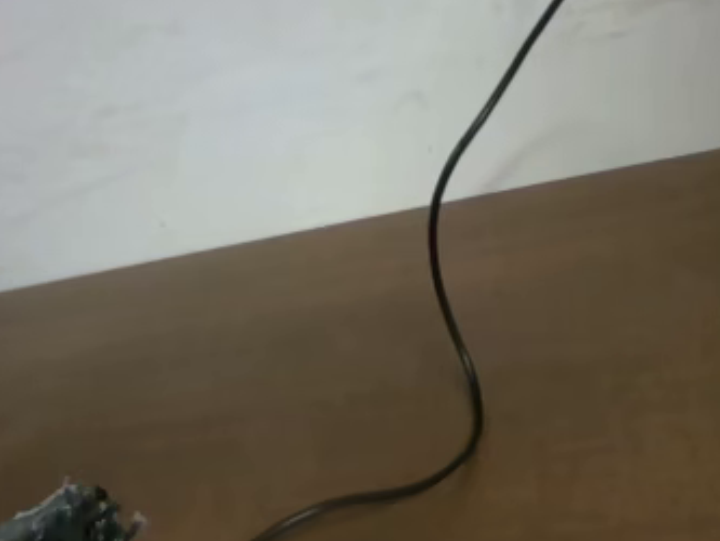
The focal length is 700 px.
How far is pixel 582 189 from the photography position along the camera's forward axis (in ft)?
1.873

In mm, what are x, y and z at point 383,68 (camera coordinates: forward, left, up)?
(581, -21, 167)

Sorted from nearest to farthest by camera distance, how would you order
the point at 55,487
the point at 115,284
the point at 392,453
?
1. the point at 392,453
2. the point at 55,487
3. the point at 115,284

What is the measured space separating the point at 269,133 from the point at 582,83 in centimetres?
27.1

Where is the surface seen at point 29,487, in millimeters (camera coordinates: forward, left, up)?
(441, 192, -128)

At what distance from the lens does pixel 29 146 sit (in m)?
0.670

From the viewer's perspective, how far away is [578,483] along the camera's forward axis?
1.013 feet

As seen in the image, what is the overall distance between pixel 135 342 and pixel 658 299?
0.389 metres

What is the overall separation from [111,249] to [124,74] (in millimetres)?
175

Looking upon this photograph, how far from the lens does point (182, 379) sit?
0.497 meters

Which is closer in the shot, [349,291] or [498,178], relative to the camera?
[349,291]

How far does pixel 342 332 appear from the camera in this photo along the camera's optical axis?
48.7 centimetres

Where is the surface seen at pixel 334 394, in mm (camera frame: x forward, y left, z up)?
(427, 14, -74)

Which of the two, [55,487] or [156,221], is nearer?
[55,487]

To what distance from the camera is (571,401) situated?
1.165ft

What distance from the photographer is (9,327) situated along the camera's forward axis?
66.9cm

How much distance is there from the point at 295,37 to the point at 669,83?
1.011 ft

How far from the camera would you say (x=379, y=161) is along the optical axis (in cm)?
62.1

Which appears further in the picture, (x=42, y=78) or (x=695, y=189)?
(x=42, y=78)

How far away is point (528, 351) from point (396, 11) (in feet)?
0.998

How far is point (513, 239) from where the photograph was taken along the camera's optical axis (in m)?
0.531

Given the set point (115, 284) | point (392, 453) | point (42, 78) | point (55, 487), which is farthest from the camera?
point (115, 284)

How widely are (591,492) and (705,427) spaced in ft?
0.213
